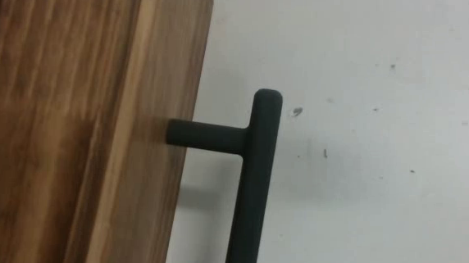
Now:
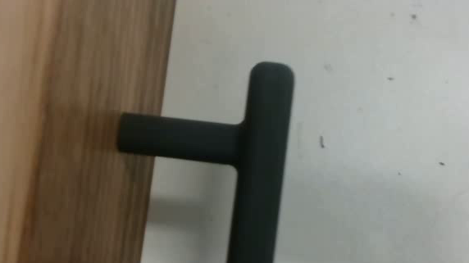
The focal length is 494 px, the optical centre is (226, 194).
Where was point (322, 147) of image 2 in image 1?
[325, 156]
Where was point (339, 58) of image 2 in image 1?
[339, 94]
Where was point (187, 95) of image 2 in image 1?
[226, 117]
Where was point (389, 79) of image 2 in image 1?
[375, 109]
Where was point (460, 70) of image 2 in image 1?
[427, 104]
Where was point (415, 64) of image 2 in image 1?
[394, 99]
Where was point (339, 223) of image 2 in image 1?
[336, 213]
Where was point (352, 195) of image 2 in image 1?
[347, 193]
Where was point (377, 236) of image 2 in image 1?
[365, 223]
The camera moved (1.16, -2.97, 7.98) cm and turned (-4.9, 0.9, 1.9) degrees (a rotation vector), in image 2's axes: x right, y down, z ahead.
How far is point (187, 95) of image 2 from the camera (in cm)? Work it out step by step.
Match in image 1: (226, 117)
Lens distortion: small
With the camera's turn undone = (226, 117) rotated by (4.9, -0.9, -1.9) degrees = (215, 73)
Parallax in x = 215 - 187 = 28 px
Pixels from centre = 215 - 226 = -11 px
Depth = (focal length × move right - pixels from centre × move ahead) / parallax = (494 × 1.16 - (-11) × 7.98) / 28 = (573.04 - (-87.78)) / 28 = 660.82 / 28 = 23.6 cm
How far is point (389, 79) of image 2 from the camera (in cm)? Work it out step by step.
Match in image 1: (375, 109)
Lens distortion: small
With the camera's turn undone = (375, 109) rotated by (4.9, -0.9, -1.9) degrees = (366, 60)
Parallax in x = 366 - 389 = -23 px
Pixels from centre = 366 - 226 = 140 px
Depth = (focal length × move right - pixels from centre × move ahead) / parallax = (494 × 1.16 - 140 × 7.98) / (-23) = (573.04 - 1117.2) / (-23) = -544.16 / (-23) = 23.7 cm
